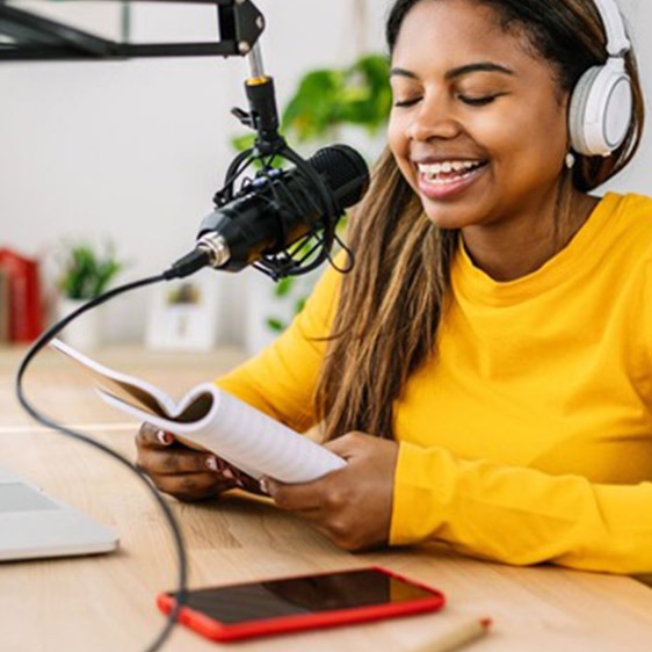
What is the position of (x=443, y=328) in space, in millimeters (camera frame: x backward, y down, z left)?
(-1511, 3, -132)

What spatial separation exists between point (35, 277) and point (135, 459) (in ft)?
7.28

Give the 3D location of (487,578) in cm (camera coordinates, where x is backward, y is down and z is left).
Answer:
(-108, 20, -13)

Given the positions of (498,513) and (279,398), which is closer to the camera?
(498,513)

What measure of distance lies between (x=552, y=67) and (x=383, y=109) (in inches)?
77.5

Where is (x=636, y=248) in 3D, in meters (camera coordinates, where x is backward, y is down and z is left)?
(-1.40, -0.08, -0.32)

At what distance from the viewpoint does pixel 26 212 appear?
375 cm

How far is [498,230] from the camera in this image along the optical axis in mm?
1491

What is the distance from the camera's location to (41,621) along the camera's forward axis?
92cm

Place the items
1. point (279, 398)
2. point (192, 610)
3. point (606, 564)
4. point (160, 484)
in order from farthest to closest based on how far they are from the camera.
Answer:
point (279, 398) → point (160, 484) → point (606, 564) → point (192, 610)

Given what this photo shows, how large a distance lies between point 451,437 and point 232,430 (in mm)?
431

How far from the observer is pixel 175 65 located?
3792mm

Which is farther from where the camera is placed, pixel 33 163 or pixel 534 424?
pixel 33 163

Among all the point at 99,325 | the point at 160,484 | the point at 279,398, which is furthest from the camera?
the point at 99,325

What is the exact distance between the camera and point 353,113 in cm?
332

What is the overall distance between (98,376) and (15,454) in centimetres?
40

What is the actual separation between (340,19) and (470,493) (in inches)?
104

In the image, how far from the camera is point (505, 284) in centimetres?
147

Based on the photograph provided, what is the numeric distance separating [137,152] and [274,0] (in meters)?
0.60

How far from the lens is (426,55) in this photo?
4.57ft

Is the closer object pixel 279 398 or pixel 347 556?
pixel 347 556

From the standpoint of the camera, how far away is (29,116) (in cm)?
374

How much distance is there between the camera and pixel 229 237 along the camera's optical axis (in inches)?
39.2
